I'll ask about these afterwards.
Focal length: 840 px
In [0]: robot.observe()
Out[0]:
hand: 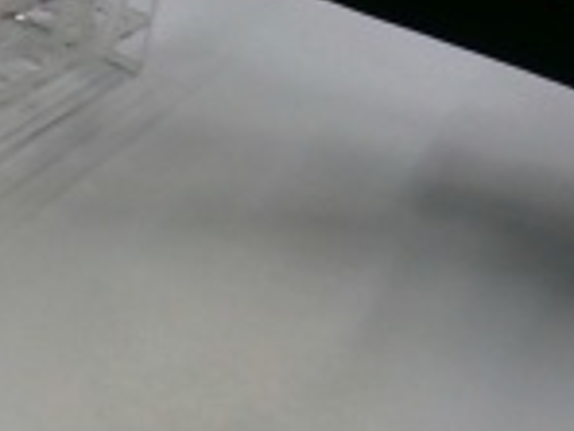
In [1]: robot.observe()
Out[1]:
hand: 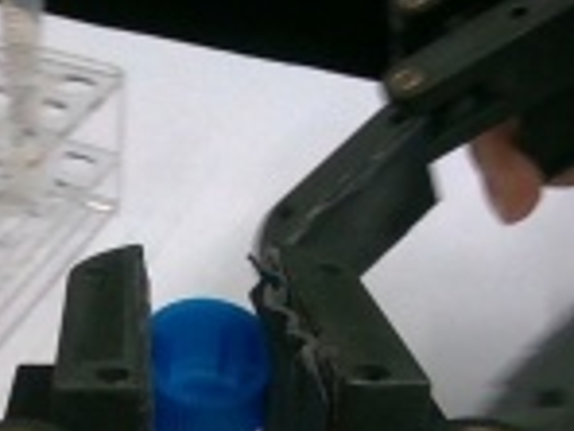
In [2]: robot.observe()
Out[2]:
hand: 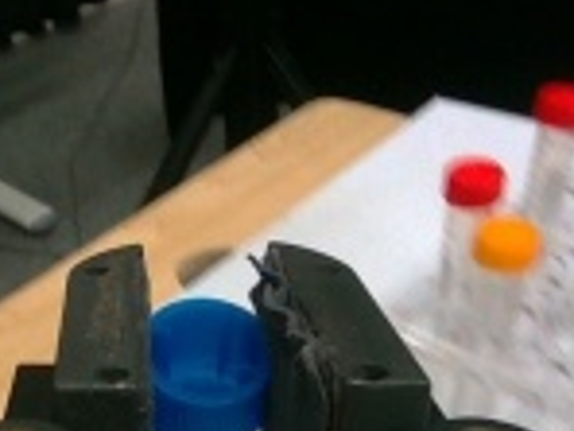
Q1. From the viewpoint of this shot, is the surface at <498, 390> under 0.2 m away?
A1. No.

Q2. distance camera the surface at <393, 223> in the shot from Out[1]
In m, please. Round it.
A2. 0.17 m.

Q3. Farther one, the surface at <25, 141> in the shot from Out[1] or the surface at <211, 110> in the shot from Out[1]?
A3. The surface at <211, 110> in the shot from Out[1].

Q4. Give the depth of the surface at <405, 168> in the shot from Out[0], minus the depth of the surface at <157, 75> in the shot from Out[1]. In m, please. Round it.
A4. -0.08 m.

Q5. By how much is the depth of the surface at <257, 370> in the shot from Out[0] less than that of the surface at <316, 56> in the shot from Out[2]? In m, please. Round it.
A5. 1.29 m.

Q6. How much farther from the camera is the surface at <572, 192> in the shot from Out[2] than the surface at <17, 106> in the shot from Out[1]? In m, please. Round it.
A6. 0.10 m.

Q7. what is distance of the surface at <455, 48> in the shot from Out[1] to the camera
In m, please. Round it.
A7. 0.17 m.

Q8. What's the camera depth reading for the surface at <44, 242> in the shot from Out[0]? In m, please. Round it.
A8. 0.31 m.

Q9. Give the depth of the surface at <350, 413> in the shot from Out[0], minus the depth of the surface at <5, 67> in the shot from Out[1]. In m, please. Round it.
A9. -0.06 m.

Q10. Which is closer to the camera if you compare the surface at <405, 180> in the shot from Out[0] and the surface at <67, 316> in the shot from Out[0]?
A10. The surface at <67, 316> in the shot from Out[0].

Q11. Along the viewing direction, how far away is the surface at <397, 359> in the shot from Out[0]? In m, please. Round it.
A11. 0.32 m.

